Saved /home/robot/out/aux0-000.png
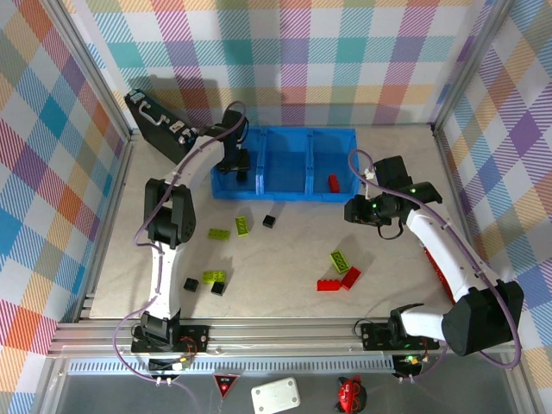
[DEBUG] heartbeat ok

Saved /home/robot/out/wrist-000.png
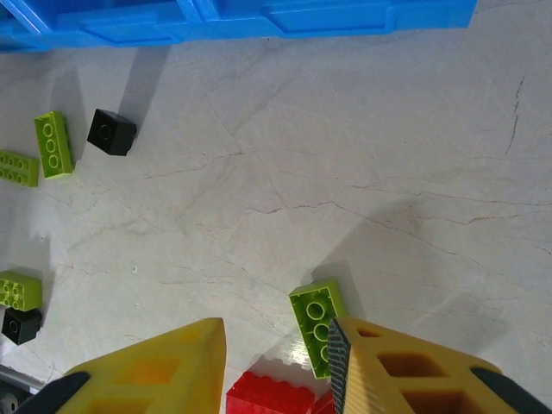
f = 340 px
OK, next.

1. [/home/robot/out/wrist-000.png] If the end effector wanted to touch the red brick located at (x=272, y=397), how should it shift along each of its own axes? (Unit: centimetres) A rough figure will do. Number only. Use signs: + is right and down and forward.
(0, 17, 10)
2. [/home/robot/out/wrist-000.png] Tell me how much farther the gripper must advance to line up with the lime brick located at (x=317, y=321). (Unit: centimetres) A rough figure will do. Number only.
12
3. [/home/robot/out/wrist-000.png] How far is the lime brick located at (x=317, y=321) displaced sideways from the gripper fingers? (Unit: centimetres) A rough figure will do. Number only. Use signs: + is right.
3
